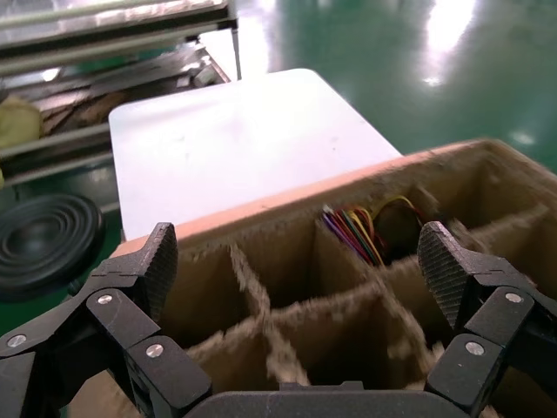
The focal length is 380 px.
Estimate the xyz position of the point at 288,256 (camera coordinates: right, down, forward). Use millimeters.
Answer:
(8, 41, 326)

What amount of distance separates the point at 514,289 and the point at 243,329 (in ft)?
0.57

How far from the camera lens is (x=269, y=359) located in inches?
9.31

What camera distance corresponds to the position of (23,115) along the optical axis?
127.6cm

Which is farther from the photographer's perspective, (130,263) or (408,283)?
(408,283)

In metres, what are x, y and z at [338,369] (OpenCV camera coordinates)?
(0.045, 0.122, 0.286)

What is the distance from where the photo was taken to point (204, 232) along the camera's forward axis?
0.29 m

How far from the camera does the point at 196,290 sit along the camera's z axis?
1.002 ft

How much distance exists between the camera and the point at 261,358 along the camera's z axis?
0.25 metres

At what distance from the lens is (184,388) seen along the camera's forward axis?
72 mm

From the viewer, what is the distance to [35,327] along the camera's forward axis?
89 millimetres

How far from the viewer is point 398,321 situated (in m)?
0.24

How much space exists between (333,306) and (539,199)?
0.649 ft

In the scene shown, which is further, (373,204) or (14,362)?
(373,204)

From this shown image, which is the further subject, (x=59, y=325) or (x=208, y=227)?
(x=208, y=227)

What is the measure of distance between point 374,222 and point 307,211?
0.07 metres

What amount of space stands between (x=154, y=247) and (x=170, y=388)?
6.1 cm
